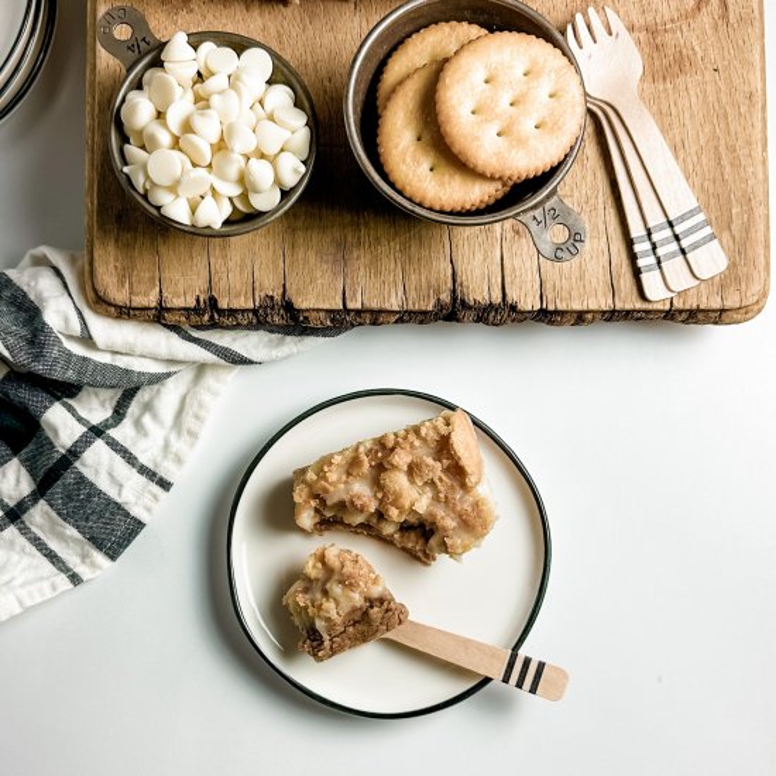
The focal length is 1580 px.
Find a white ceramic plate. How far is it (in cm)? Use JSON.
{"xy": [425, 590], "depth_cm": 56.3}
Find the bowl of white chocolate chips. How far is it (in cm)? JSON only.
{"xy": [208, 129], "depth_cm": 50.3}
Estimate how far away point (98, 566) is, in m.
0.56
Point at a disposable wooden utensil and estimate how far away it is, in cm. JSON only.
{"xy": [653, 150], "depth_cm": 54.5}
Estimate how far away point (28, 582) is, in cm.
56.1
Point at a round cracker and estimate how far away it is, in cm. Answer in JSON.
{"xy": [428, 151], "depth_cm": 51.1}
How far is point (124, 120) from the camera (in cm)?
51.1
